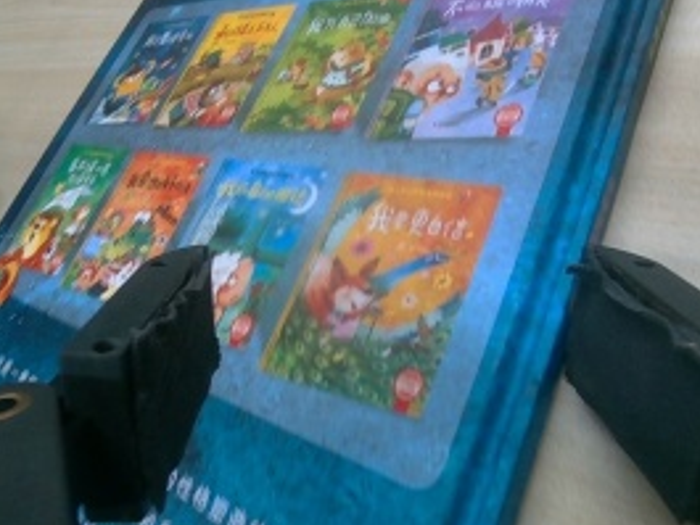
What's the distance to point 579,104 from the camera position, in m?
0.136 metres or so.

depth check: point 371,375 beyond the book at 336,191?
no

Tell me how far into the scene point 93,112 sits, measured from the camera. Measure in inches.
Roughly 9.8 inches from the viewpoint.

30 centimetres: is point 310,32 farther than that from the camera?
no

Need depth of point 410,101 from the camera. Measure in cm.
Looks like 16.2 centimetres.

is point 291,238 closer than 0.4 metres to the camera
yes

